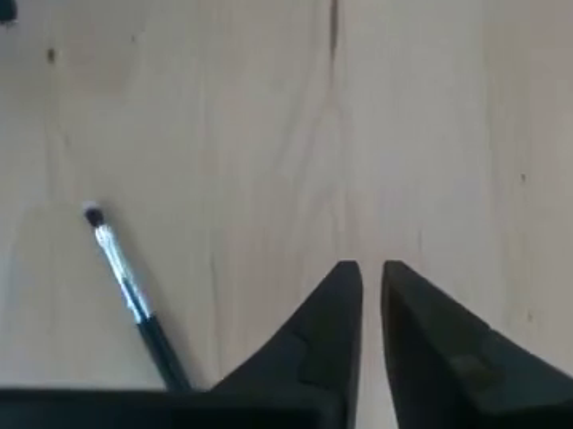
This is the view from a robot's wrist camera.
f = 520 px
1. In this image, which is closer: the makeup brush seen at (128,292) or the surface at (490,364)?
The surface at (490,364)
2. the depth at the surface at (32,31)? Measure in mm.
165 mm
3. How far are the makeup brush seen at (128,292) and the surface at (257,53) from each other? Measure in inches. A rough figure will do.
3 in
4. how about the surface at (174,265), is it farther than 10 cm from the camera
Yep
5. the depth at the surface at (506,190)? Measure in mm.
172 mm
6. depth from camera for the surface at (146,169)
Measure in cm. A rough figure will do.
17 cm
